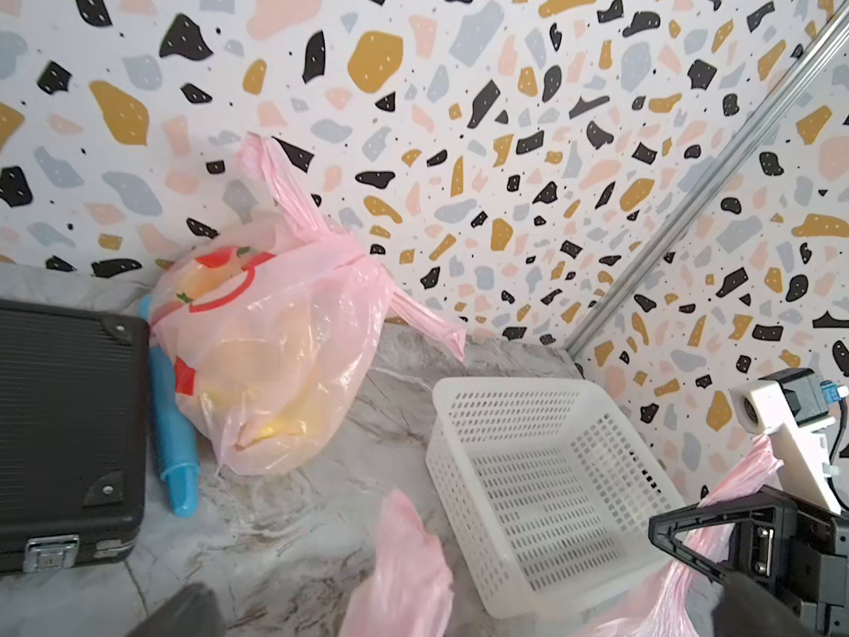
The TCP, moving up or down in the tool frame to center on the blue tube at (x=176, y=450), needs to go 0.204 meters down.
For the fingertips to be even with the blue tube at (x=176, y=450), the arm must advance 0.281 meters.
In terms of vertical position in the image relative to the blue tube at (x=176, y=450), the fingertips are further down.
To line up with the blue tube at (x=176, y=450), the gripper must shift left.
